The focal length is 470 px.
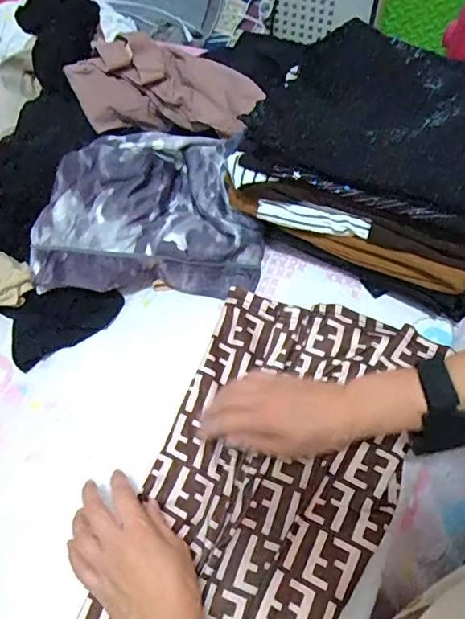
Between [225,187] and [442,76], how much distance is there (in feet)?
0.87

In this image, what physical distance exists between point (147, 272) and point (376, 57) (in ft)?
1.19

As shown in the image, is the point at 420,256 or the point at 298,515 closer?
the point at 298,515

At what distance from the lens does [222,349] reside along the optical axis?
1.767 ft

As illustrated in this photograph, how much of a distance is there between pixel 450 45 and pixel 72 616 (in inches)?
43.69

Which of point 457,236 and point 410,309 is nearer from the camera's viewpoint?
point 457,236

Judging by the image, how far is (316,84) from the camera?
1.766 feet

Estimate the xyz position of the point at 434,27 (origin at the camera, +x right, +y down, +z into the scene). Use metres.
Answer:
(0.473, -0.662, 1.114)

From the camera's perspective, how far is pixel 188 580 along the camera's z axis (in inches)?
14.16

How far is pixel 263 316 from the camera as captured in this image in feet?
1.81

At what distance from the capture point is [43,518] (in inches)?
18.79

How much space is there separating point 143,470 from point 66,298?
23.4 cm

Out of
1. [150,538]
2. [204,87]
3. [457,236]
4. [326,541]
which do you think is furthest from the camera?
[204,87]

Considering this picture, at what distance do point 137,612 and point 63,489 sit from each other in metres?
0.18

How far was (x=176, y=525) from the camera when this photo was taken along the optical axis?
45.2cm

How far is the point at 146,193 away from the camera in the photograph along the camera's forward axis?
0.58m

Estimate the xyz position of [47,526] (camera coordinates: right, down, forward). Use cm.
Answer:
(-18.4, 21.7, 47.3)

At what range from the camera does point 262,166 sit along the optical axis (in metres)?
0.52

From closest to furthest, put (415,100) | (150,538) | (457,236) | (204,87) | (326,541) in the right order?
(150,538) < (326,541) < (457,236) < (415,100) < (204,87)

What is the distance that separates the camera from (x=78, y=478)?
19.49 inches

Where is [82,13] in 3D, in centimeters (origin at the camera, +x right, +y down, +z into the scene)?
(-21.9, -43.4, 69.4)

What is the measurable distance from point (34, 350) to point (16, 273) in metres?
0.10
